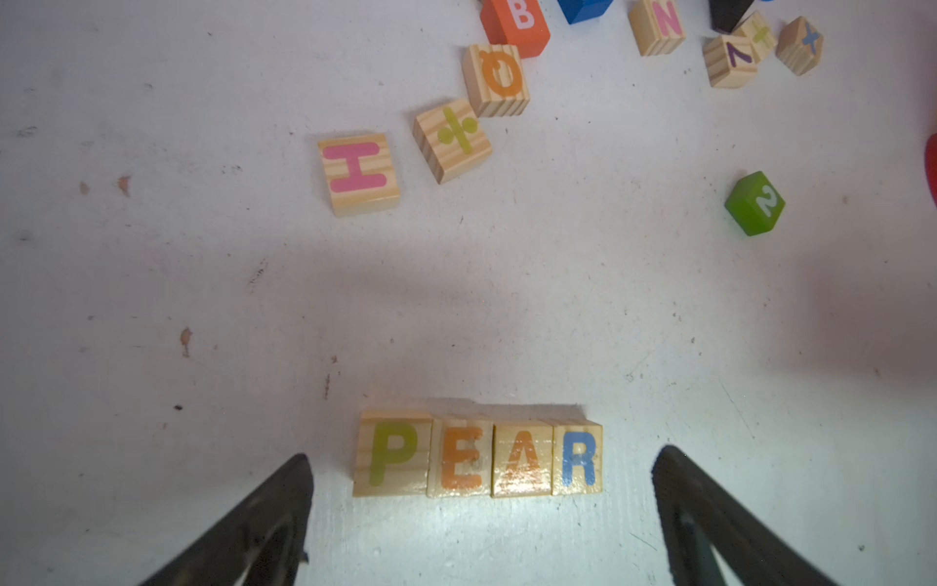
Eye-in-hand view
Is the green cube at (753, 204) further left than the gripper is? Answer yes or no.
no

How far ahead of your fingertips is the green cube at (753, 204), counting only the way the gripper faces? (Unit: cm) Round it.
16cm more.

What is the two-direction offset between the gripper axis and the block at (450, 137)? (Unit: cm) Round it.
Go 1cm left and 8cm up.

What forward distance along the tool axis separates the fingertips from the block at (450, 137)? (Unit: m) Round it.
That'd be 0.11m.

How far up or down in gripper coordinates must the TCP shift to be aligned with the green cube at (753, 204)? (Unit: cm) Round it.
Move the gripper 4cm up.

